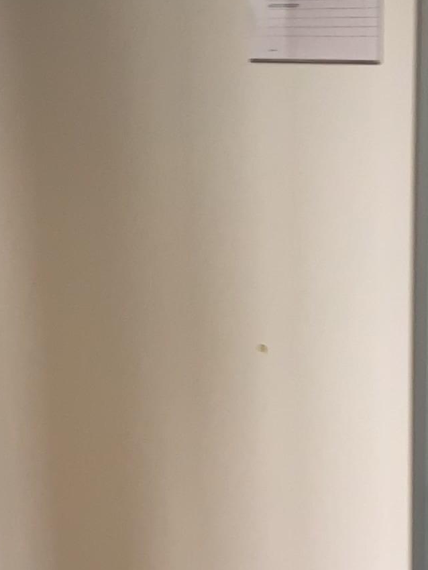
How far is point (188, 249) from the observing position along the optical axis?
66.1 inches

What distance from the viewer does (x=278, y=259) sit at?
1568 mm

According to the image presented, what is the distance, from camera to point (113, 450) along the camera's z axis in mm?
1913

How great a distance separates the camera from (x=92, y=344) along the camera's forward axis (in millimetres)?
1882

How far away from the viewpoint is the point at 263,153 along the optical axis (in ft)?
5.05

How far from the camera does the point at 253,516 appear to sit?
67.6 inches

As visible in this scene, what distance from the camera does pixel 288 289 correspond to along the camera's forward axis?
5.14ft

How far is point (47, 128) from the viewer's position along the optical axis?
183 cm

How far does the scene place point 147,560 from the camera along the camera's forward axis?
75.5 inches
